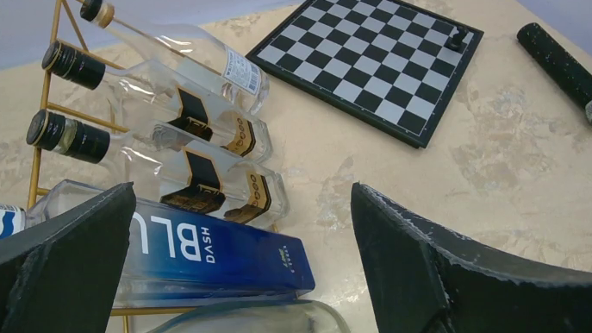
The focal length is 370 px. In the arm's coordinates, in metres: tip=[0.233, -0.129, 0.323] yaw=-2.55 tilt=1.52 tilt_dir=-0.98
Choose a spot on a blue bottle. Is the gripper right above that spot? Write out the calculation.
Blue bottle: pixel (209, 250)
Spot straight below the gripper: (249, 309)
Gap right in the image ~ -0.031 m
Gap up in the image ~ 0.034 m
Image right, in the arm's axes = (cos(yaw), sin(yaw)) = (cos(-2.55), sin(-2.55)) = (-0.830, -0.558)
Image up, in the arm's axes = (-sin(yaw), cos(yaw)) = (0.558, -0.830)
Move = gap right * image right + gap up * image up = -0.031 * (-0.830, -0.558) + 0.034 * (0.558, -0.830) = (0.045, -0.011) m
Target = tip + move = (0.233, -0.129) + (0.045, -0.011) = (0.278, -0.140) m
Distance to move = sqrt(0.045**2 + (-0.011)**2) = 0.046 m
Lined up (within 0.02 m)? 0.046 >= 0.02, so no
